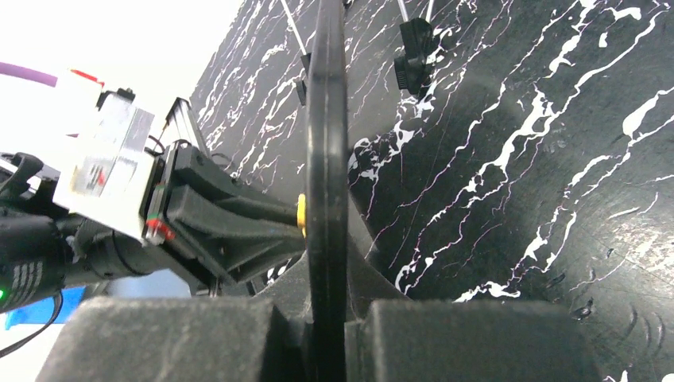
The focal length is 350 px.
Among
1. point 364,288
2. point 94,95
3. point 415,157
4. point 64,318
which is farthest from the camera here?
point 64,318

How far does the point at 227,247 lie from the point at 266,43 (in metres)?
0.466

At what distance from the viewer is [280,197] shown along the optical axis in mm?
448

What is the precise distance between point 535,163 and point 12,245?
0.328m

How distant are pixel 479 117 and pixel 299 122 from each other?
249 mm

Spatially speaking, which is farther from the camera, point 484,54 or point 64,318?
point 64,318

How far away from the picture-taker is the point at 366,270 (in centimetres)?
10.0

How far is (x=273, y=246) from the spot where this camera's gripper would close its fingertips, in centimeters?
12.1

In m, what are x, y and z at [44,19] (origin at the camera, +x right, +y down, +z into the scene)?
(-0.545, -0.325, 0.635)

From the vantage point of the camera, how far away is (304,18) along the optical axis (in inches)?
21.03

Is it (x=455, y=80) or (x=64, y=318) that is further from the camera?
(x=64, y=318)

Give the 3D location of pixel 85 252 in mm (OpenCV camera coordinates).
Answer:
(-171, 39, 231)

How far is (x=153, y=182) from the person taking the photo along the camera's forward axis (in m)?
0.217

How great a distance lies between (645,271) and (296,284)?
210 millimetres

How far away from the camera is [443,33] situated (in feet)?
1.101

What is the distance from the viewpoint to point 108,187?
176 mm

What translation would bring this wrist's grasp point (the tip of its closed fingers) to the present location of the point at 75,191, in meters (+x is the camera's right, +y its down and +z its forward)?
(-0.124, -0.019, 0.022)

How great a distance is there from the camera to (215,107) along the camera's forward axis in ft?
2.230

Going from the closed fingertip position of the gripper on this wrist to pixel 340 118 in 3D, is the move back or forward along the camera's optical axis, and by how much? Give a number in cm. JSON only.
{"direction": "back", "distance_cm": 8.4}

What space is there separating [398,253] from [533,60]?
7.42 inches

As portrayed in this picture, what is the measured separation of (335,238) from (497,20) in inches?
12.45

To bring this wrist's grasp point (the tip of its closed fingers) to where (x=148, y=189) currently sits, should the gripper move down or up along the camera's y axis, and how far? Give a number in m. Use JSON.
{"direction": "up", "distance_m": 0.021}

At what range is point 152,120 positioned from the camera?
0.186 metres

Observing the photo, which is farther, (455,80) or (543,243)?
(455,80)

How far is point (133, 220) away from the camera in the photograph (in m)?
0.197

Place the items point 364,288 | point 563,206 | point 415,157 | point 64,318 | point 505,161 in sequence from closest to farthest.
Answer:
1. point 364,288
2. point 563,206
3. point 505,161
4. point 415,157
5. point 64,318

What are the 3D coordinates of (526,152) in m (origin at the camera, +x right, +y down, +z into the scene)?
(0.139, -0.031, 0.251)
